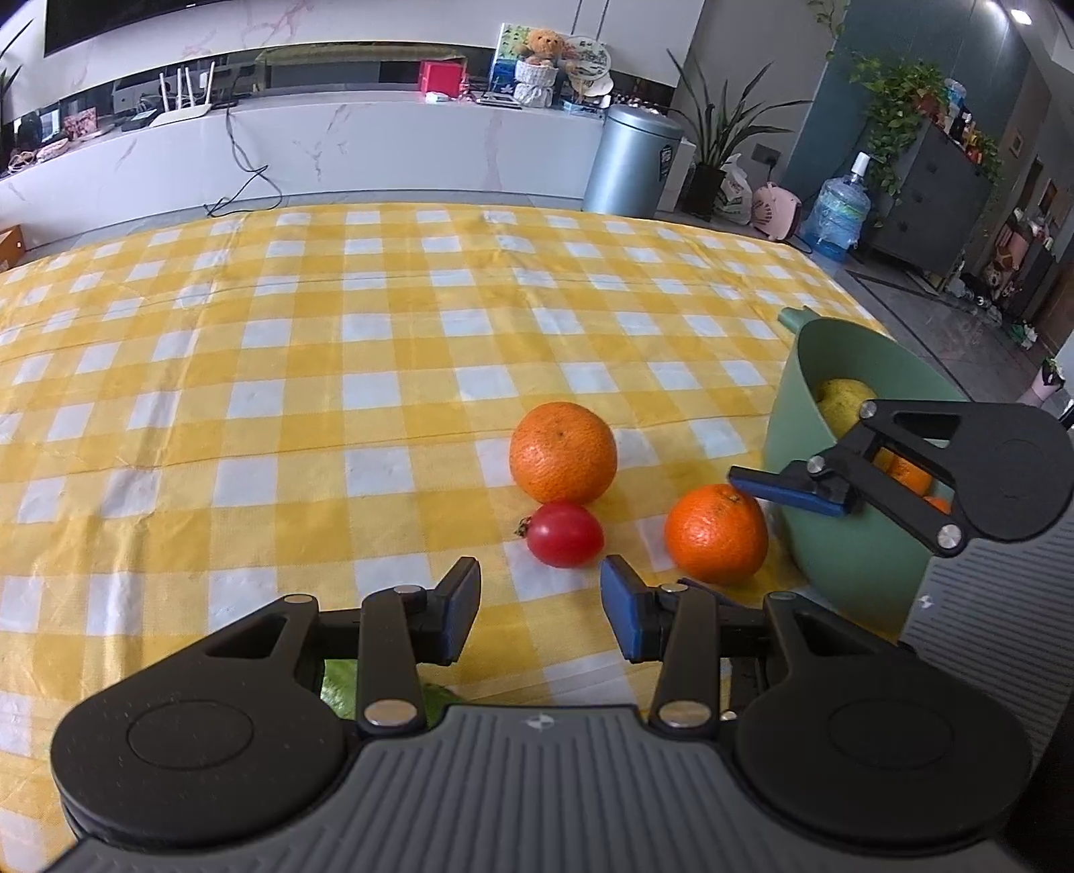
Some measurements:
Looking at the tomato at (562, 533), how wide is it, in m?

0.029 meters

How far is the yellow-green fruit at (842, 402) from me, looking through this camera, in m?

0.246 meters

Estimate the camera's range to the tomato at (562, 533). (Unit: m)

0.194 meters

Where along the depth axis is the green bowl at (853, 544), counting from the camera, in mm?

174 millimeters

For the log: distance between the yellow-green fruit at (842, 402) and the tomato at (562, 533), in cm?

18.1 centimeters

